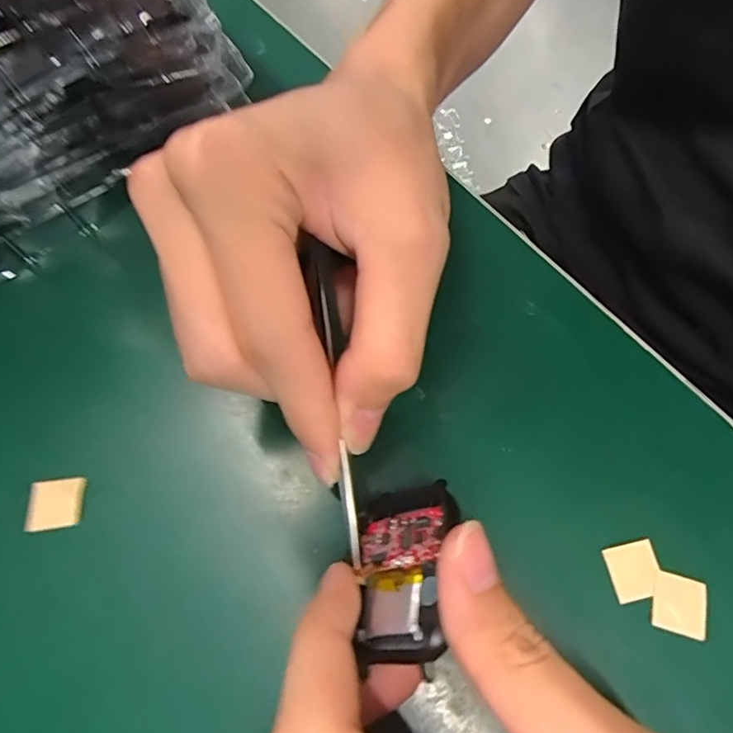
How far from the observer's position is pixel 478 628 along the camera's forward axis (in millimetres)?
121

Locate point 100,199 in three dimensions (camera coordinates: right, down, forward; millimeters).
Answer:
(-107, -69, 217)

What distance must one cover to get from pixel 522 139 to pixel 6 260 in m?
0.502

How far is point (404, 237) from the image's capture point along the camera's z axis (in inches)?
5.58

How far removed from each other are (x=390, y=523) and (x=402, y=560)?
0.013m

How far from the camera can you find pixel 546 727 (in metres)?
0.110

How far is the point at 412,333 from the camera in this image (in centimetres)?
14.8

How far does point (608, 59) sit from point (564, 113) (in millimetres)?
68

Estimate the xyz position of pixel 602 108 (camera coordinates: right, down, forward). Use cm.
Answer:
(17.9, -19.6, 37.1)

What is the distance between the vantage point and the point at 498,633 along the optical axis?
4.76 inches

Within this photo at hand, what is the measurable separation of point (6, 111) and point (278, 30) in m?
0.152

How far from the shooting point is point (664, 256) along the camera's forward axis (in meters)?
0.341

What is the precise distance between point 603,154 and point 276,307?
33.4 cm

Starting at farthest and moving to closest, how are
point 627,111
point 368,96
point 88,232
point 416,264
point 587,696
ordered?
1. point 627,111
2. point 88,232
3. point 368,96
4. point 416,264
5. point 587,696

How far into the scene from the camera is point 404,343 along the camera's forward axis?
147 mm

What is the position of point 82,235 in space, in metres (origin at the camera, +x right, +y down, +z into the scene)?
(-0.117, -0.055, 0.223)

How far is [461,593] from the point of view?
4.96 inches

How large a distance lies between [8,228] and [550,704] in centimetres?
23.3

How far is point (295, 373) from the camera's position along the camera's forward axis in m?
0.142

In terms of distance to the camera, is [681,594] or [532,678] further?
[681,594]

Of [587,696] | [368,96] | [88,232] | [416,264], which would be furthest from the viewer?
[88,232]

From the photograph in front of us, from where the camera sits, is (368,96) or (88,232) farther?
(88,232)

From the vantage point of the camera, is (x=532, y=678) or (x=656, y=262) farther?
(x=656, y=262)
